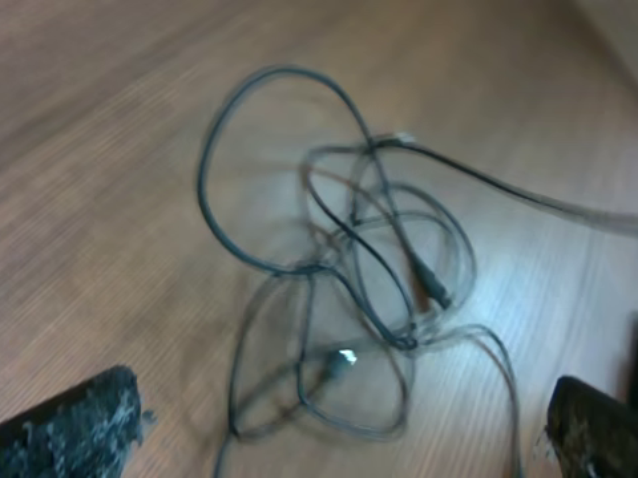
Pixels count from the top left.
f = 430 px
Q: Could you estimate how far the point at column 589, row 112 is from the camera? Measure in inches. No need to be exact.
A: 20 in.
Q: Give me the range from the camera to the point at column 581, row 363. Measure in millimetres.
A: 383 mm.
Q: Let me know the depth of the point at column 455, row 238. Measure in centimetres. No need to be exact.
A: 35 cm.
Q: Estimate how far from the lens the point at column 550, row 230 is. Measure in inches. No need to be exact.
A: 16 in.
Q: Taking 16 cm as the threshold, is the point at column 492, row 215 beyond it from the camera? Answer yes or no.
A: Yes.
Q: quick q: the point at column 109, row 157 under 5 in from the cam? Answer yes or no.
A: No.
